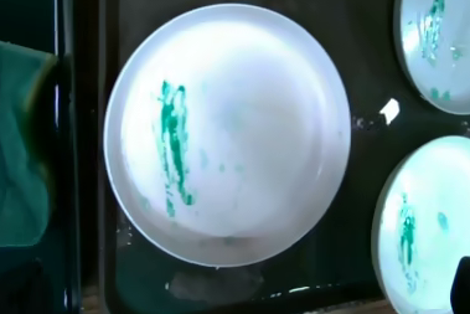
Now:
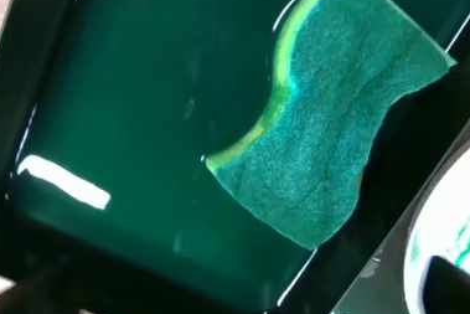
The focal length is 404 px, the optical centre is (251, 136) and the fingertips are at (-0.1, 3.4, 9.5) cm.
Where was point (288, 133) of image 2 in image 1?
out of view
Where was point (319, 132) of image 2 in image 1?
out of view
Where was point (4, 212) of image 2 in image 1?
out of view
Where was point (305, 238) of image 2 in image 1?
[23, 239]
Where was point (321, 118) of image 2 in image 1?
out of view
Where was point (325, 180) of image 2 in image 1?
[11, 185]
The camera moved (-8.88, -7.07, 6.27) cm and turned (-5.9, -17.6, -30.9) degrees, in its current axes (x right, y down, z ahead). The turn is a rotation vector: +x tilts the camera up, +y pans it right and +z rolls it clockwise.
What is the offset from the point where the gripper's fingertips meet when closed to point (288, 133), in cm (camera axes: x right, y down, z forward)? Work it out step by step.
In image 1: out of view, so can't triangulate
Estimated depth ≈ 18.1 cm
Right of the camera = (x − centre x) × depth ÷ focal length = (288 − 251) × 18.1 ÷ 404 = 1.7 cm
Down from the camera = (y − centre y) × depth ÷ focal length = (133 − 136) × 18.1 ÷ 404 = -0.1 cm
Offset = (right, down, depth) − fingertips = (1.7, -0.1, 18.1) − (-0.1, 3.4, 9.5) = (1.8, -3.5, 8.6) cm
Between the fingers? no
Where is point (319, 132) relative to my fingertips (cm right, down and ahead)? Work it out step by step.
In image 1: out of view, so can't triangulate
Estimated depth ≈ 18.0 cm
Right of the camera = (x − centre x) × depth ÷ focal length = (319 − 251) × 18.0 ÷ 404 = 3.0 cm
Down from the camera = (y − centre y) × depth ÷ focal length = (132 − 136) × 18.0 ÷ 404 = -0.2 cm
Offset = (right, down, depth) − fingertips = (3.0, -0.2, 18.0) − (-0.1, 3.4, 9.5) = (3.1, -3.6, 8.5) cm
Between the fingers? no
